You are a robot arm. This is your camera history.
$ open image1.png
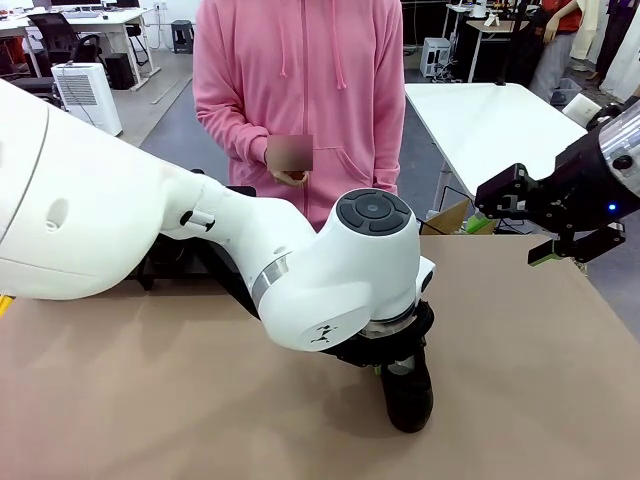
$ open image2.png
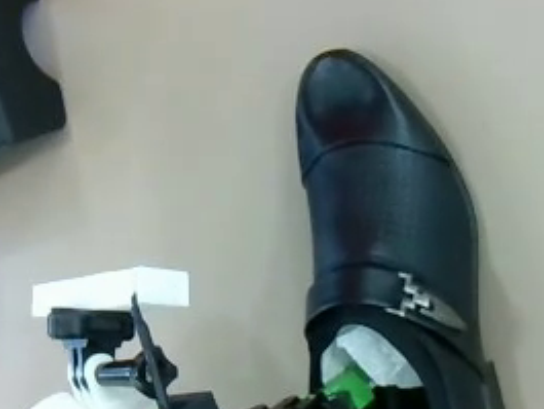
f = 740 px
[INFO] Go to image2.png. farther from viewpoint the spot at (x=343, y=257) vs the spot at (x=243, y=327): The spot at (x=243, y=327)
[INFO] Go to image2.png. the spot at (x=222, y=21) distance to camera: 51.1 centimetres
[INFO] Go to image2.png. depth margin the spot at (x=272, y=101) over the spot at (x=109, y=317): 21.1 centimetres
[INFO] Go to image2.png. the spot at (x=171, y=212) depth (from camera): 53.8 centimetres
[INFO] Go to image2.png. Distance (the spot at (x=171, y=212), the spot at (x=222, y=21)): 14.1 centimetres
